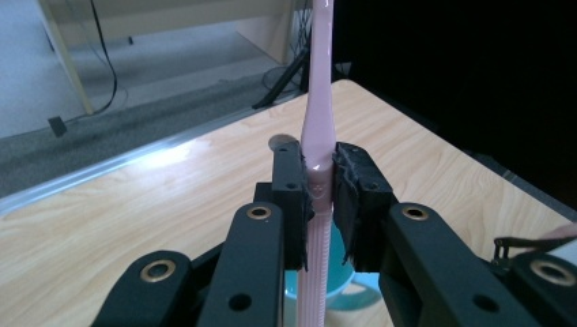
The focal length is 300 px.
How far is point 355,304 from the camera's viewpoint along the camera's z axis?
0.27 metres

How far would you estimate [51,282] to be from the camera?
0.28 metres

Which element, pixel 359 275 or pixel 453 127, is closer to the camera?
pixel 359 275

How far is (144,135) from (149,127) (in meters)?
0.06

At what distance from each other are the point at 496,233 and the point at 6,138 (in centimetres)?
171.5

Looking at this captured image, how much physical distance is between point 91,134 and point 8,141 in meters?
0.31

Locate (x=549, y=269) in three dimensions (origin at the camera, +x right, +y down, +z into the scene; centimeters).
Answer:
(5.4, 2.2, 6.1)

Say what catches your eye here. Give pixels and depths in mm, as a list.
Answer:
- mug [340, 282]: 219 mm
- toothbrush [319, 135]: 99 mm

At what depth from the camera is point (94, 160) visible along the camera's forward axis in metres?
1.23

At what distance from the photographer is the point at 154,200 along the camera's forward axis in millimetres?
364

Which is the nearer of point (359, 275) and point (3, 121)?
point (359, 275)

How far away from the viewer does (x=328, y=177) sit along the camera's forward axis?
0.10 metres

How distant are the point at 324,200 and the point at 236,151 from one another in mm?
357

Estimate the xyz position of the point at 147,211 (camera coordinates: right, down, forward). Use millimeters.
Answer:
(-169, 57, 352)

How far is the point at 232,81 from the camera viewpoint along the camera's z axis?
178.6 cm

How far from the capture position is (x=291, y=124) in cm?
50.5

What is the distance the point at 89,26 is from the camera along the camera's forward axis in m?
1.25

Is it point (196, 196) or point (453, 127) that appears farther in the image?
point (453, 127)
